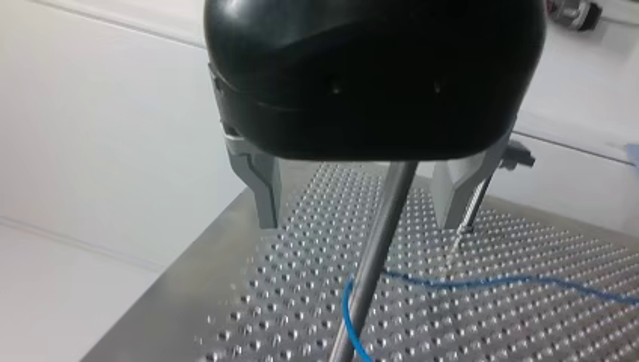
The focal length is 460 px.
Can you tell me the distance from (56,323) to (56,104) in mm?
579

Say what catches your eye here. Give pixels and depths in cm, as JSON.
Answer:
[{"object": "thin upright steel post", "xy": [376, 264], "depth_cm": 21.5}]

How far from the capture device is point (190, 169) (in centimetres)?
125.3

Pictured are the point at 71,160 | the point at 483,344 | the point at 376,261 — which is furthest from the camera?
the point at 71,160

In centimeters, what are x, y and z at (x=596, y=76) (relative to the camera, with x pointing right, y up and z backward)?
(70.5, 30.9, -119.4)

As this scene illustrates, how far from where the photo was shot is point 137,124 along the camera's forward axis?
4.038 feet

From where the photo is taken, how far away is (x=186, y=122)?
120.5 centimetres

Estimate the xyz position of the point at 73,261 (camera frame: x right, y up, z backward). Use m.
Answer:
(-0.735, -0.194, -1.343)

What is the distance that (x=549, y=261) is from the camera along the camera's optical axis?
0.514m

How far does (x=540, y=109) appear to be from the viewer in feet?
4.089

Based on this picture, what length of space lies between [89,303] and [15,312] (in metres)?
0.164

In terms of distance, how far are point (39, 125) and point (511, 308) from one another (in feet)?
4.384

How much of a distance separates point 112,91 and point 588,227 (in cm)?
113.2

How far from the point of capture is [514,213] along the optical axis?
0.637m

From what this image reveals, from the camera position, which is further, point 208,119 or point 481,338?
point 208,119

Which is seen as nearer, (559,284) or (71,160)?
(559,284)

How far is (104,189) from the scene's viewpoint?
1.325 m

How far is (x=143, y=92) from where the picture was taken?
3.917ft
